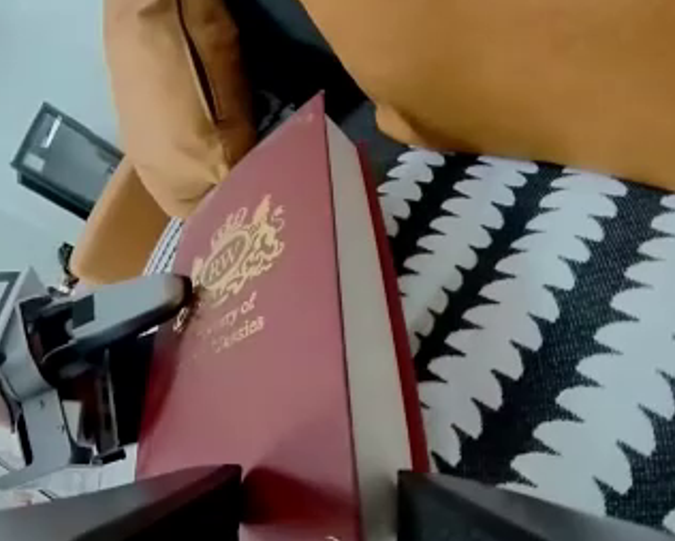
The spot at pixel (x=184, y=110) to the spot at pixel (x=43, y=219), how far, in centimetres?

236.8 centimetres

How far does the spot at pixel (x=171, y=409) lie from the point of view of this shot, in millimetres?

134 millimetres

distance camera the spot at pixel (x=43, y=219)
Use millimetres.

1798 millimetres

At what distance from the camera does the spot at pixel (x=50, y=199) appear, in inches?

57.4 inches

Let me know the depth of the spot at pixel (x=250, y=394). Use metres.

0.113 metres

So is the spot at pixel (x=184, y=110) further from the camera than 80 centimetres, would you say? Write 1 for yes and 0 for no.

0

